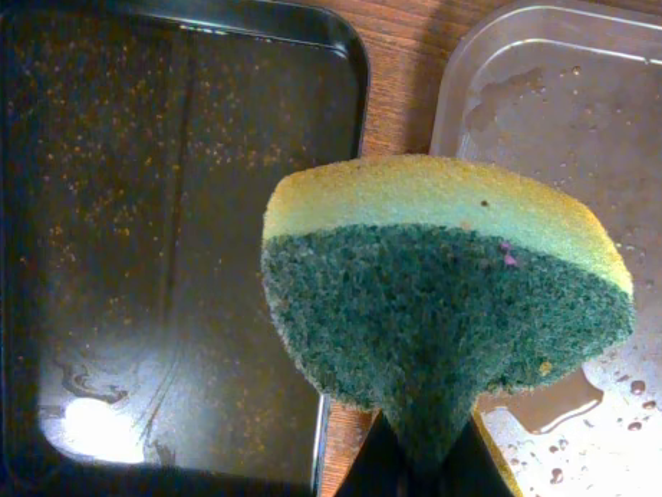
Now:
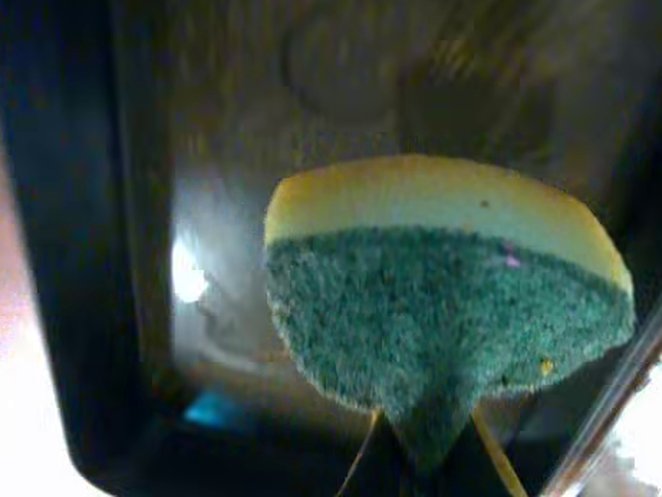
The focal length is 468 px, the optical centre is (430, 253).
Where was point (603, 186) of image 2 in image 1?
hidden
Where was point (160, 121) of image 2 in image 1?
[27, 220]
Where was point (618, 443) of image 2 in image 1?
hidden
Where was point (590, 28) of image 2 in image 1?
[303, 130]
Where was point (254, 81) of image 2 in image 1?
[95, 185]
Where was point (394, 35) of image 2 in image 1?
[184, 147]
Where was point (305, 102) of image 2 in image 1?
[131, 196]
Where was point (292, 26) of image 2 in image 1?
[118, 149]
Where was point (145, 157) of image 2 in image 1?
[15, 247]
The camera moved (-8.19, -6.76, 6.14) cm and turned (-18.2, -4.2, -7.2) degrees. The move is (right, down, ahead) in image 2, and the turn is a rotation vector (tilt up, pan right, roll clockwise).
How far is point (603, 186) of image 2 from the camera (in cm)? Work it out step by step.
Match in image 1: hidden, so can't triangulate
Depth by eye ≈ 16.1 cm
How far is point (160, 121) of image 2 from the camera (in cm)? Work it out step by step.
Match in image 1: (27, 220)
Lens distortion: small
With the camera's turn undone = (27, 220) rotated by (18.2, 4.2, 7.2) degrees = (67, 17)
Disparity in y = 17 − 121 = -104 px
Pixels from centre = 17 − 253 = -236 px
Depth = (focal length × move down − pixels from centre × move ahead) ÷ disparity = (468 × (-6.76) − (-236) × 6.14) ÷ (-104) = (-3163.68 − (-1449.04)) ÷ (-104) = -1714.64 ÷ (-104) = 16.5 cm
